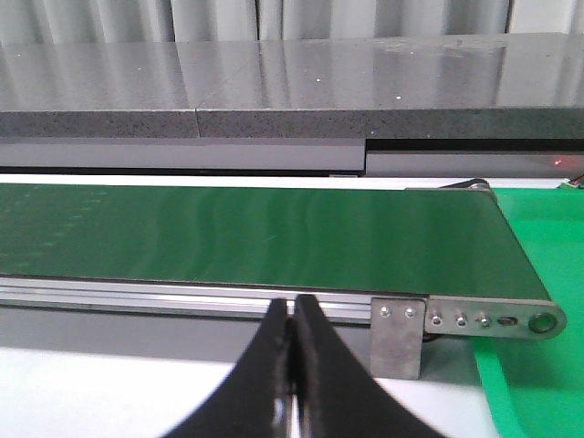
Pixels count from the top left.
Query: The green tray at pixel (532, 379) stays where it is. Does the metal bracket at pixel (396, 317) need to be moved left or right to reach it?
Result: Right
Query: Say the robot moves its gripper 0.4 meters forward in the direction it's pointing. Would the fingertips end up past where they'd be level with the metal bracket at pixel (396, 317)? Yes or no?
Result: Yes
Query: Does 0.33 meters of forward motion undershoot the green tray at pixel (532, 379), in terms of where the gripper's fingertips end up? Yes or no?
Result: No
